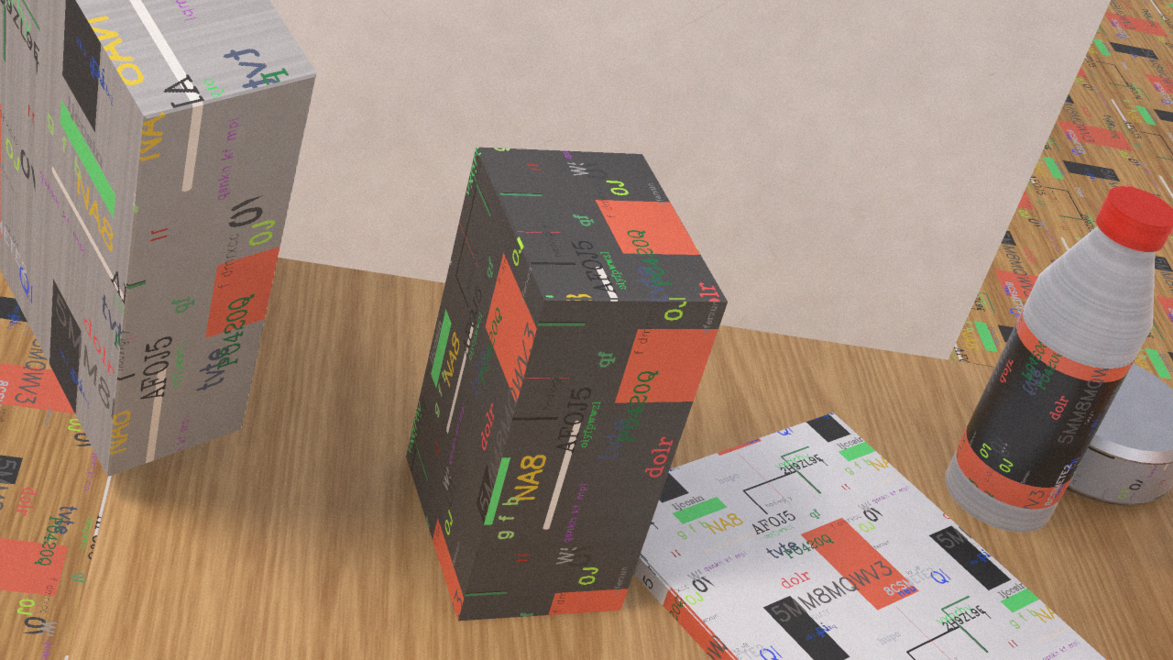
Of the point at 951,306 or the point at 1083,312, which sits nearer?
the point at 1083,312

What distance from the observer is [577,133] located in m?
1.212

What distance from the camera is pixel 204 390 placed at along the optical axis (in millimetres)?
647

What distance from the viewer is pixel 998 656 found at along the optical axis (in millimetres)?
702

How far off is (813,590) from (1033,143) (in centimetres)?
63.0

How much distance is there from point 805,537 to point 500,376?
18.8 centimetres

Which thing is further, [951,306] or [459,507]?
[951,306]

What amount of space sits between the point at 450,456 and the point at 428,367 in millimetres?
46

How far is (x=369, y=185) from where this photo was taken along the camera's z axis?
1227 millimetres

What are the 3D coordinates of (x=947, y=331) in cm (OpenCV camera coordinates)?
(28.4, 0.1, 134.1)

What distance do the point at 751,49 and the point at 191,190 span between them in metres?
0.699

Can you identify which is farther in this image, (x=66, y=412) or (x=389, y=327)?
(x=66, y=412)

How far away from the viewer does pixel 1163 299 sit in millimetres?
2566

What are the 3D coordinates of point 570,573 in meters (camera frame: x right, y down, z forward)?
(-0.006, 0.095, 0.663)

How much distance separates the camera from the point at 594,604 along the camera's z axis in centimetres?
67.9

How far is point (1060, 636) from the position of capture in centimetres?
72.1

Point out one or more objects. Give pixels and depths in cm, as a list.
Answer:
- box [557, 379]: 59.6 cm

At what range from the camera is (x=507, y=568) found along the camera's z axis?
65.1 cm
